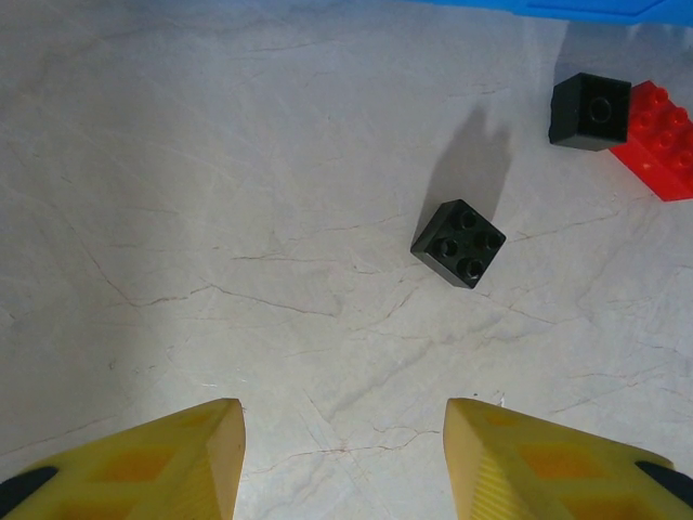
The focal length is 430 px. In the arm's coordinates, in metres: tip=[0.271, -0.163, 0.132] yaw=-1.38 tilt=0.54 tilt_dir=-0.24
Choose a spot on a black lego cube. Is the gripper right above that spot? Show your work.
Black lego cube: at (458, 244)
Going straight down, the gripper lands at: (284, 342)
Gap right in the image: about 0.077 m
Gap up in the image: about 0.046 m
Image right, in the arm's axes = (cos(yaw), sin(yaw)) = (cos(-1.38), sin(-1.38)) = (0.190, -0.982)
Image up, in the arm's axes = (-sin(yaw), cos(yaw)) = (0.982, 0.190)
Move = gap right * image right + gap up * image up = 0.077 * (0.190, -0.982) + 0.046 * (0.982, 0.190) = (0.060, -0.067) m
Goal = tip + move = (0.271, -0.163) + (0.060, -0.067) = (0.331, -0.230) m
Distance to move = sqrt(0.060^2 + (-0.067)^2) = 0.090 m
Lined up (within 0.02 m)? 0.090 >= 0.02, so no
